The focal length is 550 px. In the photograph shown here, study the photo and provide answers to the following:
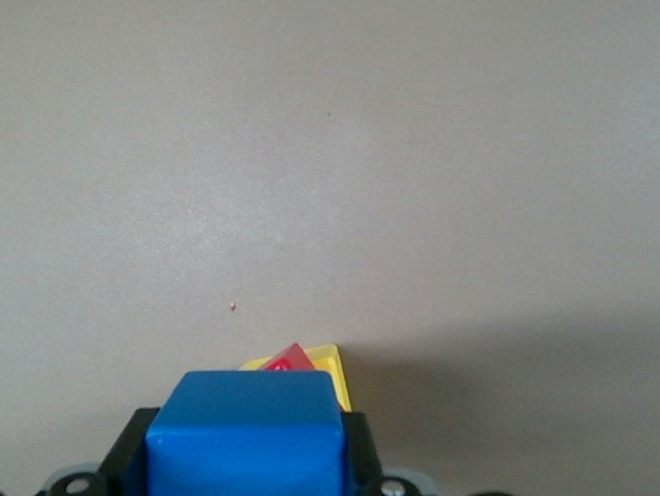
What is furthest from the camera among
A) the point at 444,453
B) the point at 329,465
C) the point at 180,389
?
the point at 444,453

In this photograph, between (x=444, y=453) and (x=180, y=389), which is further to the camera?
(x=444, y=453)

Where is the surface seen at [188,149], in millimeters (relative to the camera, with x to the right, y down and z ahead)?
(-78, -54, 294)

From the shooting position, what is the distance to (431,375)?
285 millimetres

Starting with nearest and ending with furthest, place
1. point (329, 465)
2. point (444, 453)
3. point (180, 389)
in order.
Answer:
point (329, 465) < point (180, 389) < point (444, 453)

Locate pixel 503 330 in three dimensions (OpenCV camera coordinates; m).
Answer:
(0.088, 0.042, 0.285)

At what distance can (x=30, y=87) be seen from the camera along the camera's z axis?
299 mm

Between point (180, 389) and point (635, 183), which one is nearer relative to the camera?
point (180, 389)

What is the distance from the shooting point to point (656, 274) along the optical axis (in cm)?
28.5

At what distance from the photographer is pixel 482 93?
29.2cm

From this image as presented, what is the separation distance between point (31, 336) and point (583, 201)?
30.6 cm

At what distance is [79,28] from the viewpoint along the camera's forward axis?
0.983ft

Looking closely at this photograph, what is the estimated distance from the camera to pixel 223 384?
0.170m

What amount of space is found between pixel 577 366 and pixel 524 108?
0.135 meters

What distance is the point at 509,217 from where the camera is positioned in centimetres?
28.8

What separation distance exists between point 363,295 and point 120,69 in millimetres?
185

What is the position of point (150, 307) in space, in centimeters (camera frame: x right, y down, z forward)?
(-9.8, 3.2, 29.0)

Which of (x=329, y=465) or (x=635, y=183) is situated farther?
(x=635, y=183)

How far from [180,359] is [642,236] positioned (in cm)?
24.8

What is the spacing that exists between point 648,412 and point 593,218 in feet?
0.329

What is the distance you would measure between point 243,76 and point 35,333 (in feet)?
0.604

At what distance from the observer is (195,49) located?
0.974 feet

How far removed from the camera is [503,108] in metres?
0.291
